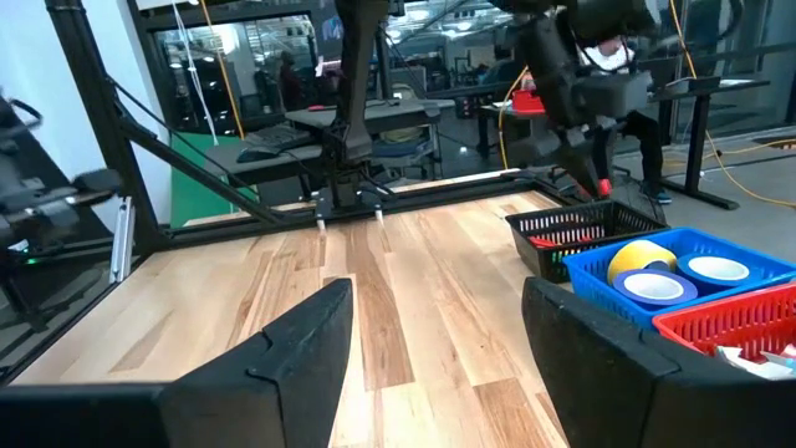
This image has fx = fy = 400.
Input: What's the depth of the blue bin located at [687, 242] in this frame?
A. 8 inches
B. 23 inches
C. 12 inches
D. 16 inches
Output: D
Input: Is the blue bin located at [687, 242] rightward of where the gripper currently is?
A. Yes
B. No
Output: A
Input: How far off is the yellow tape roll located at [642, 254] from the hand's fingertips?
A. 7 inches
B. 14 inches
Output: B
Input: How far in front of the end effector tip, along its axis, is the blue tape roll located at [717, 274]?
A. 15 inches
B. 8 inches
Output: B
Input: Need the left-right offset of the blue tape roll located at [717, 274] wrt the fingertips.
A. 10 inches left
B. 10 inches right
Output: B
